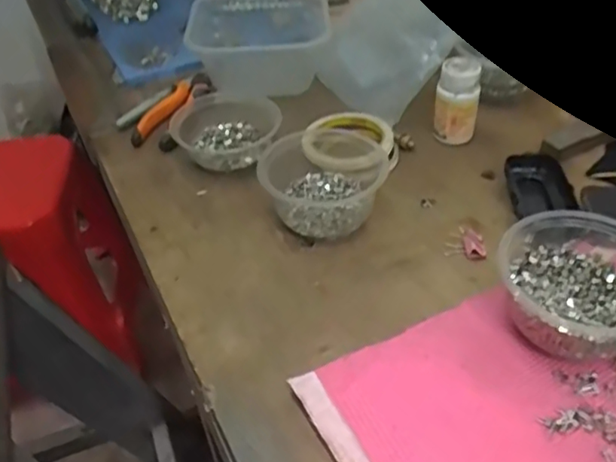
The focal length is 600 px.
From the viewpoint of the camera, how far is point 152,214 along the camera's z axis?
1.939ft

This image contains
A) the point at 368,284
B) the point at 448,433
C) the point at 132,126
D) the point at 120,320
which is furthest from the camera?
the point at 120,320

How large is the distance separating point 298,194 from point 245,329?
0.496 feet

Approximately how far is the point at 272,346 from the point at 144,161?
0.988 ft

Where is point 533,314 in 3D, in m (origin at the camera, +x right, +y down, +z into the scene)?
(0.155, 0.058, 0.414)

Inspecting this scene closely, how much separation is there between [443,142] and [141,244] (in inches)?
13.25

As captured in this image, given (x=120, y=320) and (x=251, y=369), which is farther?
(x=120, y=320)

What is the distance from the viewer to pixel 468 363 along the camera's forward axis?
1.420 feet

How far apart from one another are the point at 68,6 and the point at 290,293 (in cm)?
77.2

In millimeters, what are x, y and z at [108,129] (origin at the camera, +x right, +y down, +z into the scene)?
(-236, -120, 713)

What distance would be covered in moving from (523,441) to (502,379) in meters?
0.047

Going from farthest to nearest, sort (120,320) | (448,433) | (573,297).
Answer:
(120,320)
(573,297)
(448,433)

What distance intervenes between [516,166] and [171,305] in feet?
1.172

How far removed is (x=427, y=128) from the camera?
0.666 metres

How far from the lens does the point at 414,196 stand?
59.1 cm

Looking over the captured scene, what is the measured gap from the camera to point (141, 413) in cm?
100.1

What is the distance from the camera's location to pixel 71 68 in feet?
2.705

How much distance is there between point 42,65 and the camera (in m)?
1.430

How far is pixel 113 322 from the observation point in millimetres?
1186

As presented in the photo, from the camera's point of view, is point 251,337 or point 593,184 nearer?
point 251,337

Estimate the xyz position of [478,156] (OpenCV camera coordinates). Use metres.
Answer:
(0.181, -0.080, 0.638)

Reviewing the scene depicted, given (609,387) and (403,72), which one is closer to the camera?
(609,387)

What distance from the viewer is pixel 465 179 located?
612mm
